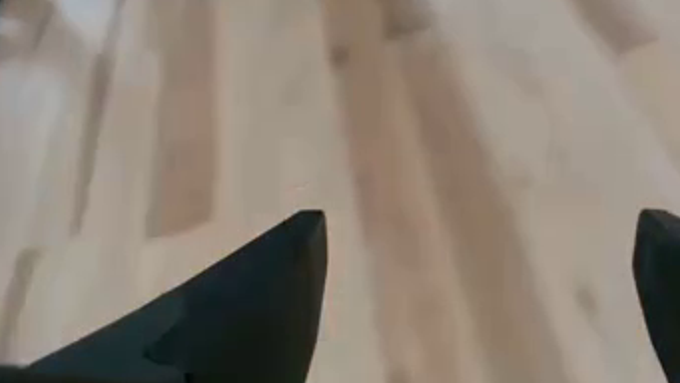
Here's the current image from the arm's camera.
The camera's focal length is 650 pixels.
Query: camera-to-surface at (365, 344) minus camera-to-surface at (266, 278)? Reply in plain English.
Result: Around 24.9 cm deeper.
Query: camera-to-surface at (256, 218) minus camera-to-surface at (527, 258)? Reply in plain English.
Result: Around 7.4 cm deeper.
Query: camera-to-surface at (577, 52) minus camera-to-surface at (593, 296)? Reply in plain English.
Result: Around 9.6 cm deeper.
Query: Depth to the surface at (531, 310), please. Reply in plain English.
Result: Depth: 31.0 cm.
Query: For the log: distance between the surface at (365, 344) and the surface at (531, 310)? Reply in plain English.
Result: roughly 8.3 cm
